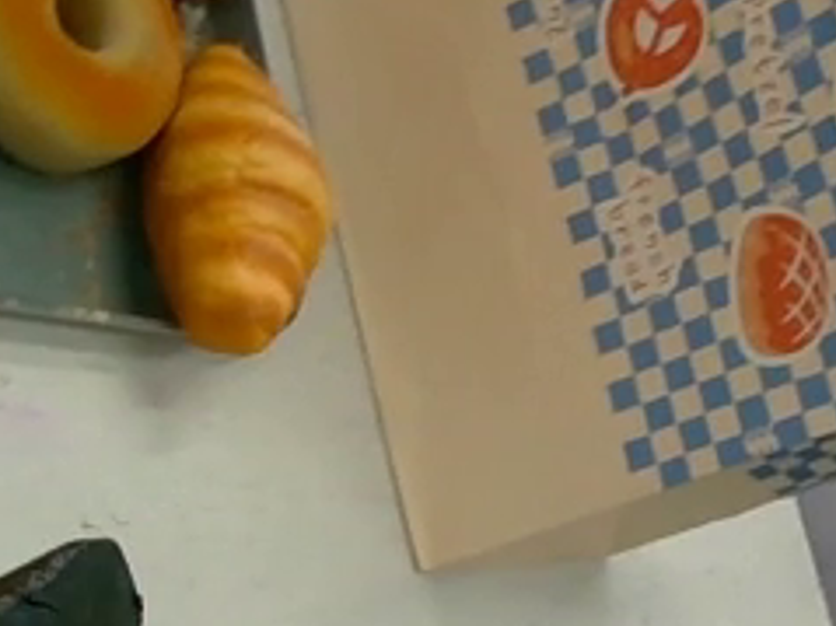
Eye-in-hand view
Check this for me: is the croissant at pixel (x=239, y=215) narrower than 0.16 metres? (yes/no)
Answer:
yes
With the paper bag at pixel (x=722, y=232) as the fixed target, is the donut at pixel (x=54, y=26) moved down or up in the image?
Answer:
down
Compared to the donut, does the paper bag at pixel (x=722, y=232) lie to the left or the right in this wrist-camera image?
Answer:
right
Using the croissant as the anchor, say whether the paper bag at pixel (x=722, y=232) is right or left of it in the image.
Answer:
right
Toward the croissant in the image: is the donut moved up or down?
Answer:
down
